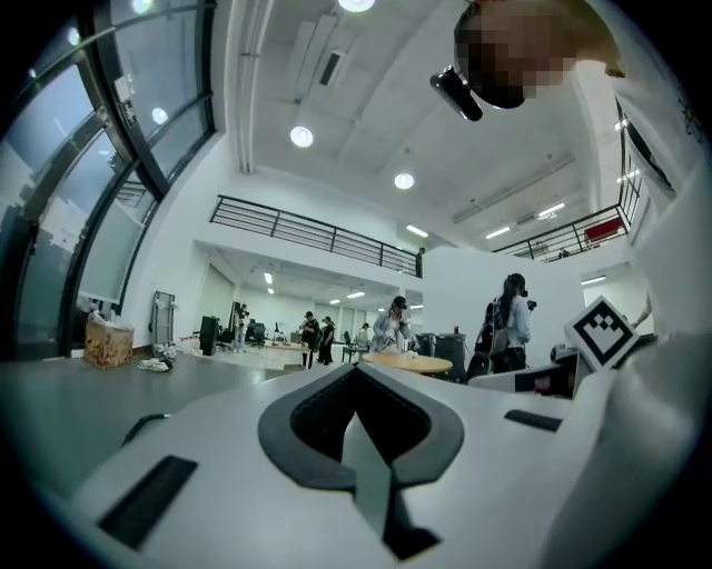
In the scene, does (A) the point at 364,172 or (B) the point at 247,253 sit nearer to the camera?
(B) the point at 247,253

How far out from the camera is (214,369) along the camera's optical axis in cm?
216.7

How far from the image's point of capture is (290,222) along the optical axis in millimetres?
4060

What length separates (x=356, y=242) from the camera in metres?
4.868

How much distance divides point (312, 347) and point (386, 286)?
9.251ft

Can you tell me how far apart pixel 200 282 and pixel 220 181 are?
2735mm

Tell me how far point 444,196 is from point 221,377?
8.343m

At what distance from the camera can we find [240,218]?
11.868 feet

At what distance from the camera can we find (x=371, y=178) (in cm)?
556.4

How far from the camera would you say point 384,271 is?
4959mm

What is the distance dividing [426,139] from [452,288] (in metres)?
4.488

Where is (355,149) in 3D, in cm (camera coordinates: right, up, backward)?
(1.5, 424.7, -451.2)

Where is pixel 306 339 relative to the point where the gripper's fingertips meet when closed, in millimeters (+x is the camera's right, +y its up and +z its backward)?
(-1365, -1536, -4367)

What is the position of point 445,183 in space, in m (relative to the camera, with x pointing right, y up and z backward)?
(3.330, 3.656, -5.229)

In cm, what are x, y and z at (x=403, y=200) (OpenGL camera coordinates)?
(188.3, 322.5, -604.6)

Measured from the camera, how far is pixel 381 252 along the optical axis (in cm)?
513.5

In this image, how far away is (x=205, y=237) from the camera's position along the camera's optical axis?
303.8cm

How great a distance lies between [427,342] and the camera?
3.836m

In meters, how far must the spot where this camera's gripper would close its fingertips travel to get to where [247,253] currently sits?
4.420

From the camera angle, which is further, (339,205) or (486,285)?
(339,205)

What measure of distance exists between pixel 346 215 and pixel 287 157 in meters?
2.651

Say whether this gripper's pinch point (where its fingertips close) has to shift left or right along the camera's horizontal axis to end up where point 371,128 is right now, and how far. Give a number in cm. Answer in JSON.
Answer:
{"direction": "right", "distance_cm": 45.3}

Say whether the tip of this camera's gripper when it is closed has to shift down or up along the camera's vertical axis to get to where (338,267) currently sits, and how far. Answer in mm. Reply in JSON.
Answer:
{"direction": "up", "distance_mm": 465}

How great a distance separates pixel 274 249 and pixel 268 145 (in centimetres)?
351.0
